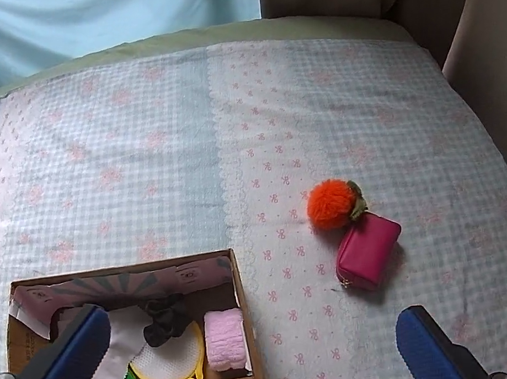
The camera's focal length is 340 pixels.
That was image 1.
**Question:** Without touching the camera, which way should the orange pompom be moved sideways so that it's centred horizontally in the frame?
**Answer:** Left.

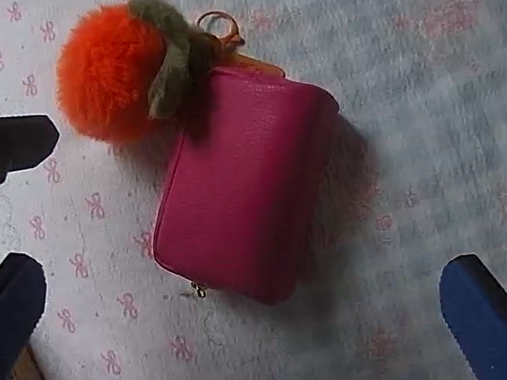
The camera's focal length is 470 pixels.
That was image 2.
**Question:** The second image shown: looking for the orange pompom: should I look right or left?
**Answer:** Left.

